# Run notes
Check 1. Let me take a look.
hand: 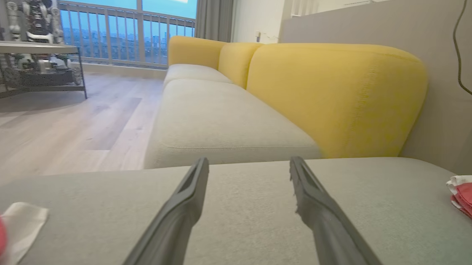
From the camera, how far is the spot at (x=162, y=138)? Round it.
~61 centimetres
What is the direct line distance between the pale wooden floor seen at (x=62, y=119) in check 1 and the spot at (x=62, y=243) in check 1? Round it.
~165 centimetres
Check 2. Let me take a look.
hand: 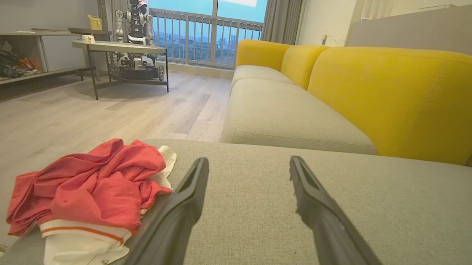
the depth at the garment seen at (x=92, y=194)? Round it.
~24 centimetres
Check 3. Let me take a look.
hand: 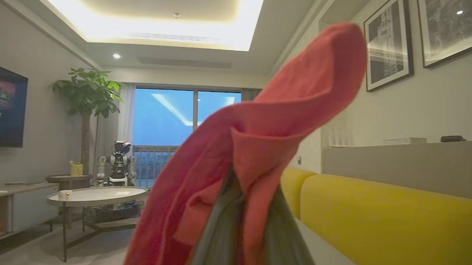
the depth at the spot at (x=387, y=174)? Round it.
~114 centimetres
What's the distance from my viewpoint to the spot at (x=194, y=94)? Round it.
~420 centimetres
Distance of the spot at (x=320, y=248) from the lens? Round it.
~98 centimetres
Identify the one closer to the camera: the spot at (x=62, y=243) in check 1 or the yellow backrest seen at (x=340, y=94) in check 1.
the spot at (x=62, y=243) in check 1
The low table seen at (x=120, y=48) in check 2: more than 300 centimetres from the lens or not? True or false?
false
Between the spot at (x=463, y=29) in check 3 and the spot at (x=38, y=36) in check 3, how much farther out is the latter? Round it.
~150 centimetres
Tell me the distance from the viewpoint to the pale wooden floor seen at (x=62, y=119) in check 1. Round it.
~150 centimetres
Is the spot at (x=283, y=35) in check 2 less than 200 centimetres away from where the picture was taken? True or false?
false
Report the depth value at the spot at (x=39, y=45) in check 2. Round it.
~190 centimetres
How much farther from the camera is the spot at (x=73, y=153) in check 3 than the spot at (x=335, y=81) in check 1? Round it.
229 centimetres
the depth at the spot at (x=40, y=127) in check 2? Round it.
~131 centimetres
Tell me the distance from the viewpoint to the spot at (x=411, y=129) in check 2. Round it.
~65 centimetres
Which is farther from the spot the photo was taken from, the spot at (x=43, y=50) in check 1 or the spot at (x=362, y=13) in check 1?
the spot at (x=43, y=50) in check 1
